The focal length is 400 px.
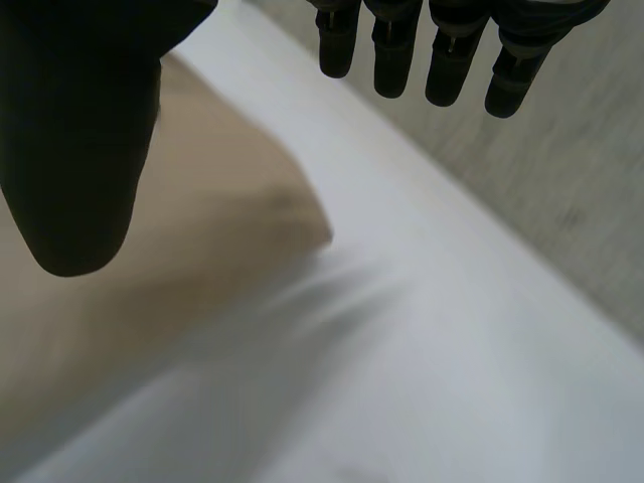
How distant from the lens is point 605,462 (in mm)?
306

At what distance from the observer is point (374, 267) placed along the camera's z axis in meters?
0.340

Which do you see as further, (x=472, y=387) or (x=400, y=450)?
(x=472, y=387)

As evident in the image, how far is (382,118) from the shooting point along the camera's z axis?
70.9cm

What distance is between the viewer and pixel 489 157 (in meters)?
0.615

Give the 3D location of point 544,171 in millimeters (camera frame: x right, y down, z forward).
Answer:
(328, -97, 571)

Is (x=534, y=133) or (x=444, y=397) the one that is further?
(x=534, y=133)

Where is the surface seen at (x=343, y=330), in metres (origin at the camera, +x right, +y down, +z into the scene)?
(0.017, 0.062, 0.269)

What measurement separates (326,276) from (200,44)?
381mm

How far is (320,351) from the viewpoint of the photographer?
0.247m

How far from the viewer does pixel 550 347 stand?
0.399m

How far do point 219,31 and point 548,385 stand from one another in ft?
2.001

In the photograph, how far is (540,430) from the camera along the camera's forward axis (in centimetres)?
29.4

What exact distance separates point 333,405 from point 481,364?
0.505 feet

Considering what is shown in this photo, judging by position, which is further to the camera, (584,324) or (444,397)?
(584,324)

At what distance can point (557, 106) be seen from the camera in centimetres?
54.7

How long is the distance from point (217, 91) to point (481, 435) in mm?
404

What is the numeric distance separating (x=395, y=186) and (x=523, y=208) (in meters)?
0.238

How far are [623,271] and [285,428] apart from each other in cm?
54.6

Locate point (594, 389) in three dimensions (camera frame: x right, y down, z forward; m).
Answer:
(0.269, 0.148, 0.382)

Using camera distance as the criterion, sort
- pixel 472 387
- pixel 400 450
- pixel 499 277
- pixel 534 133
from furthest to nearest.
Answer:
pixel 534 133 → pixel 499 277 → pixel 472 387 → pixel 400 450

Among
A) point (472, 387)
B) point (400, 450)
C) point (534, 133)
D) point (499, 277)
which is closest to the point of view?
point (400, 450)

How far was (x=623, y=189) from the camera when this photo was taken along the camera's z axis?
518 mm
